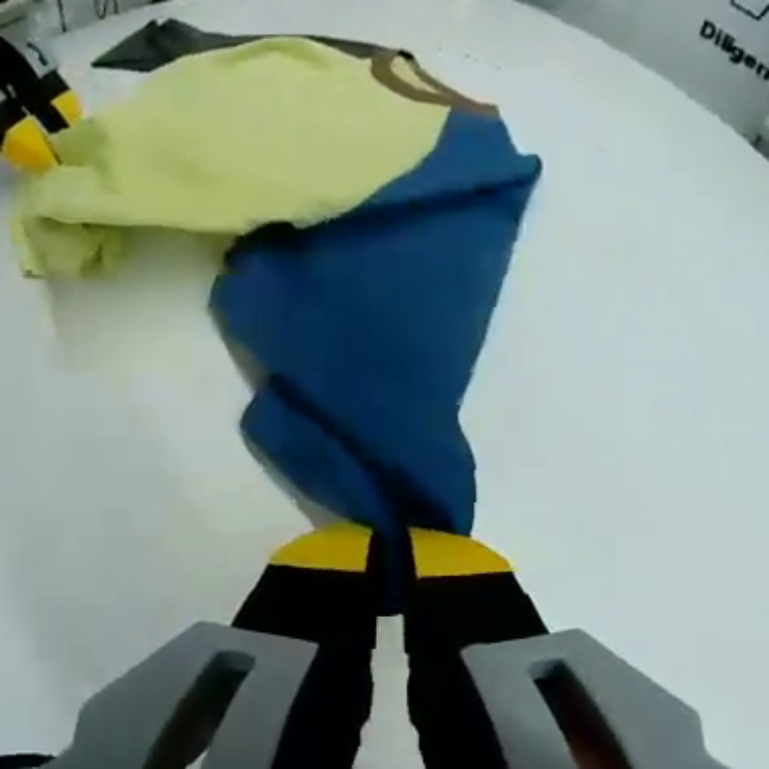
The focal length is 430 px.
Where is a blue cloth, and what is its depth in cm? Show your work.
Position in the image: (365, 308)
Edge pixels: (218, 282), (484, 333)
Span in the image = sqrt((484 - 218)^2 + (333 - 282)^2) = 271 px
Real span ≈ 11.5 cm
Depth = focal length * real span / span in the image = 430 * 11.5 / 271 = 18.2 cm
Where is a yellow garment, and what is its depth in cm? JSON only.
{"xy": [239, 139], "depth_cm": 23.4}
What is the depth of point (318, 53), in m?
0.332
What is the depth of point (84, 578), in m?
0.103
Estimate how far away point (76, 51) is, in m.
0.368
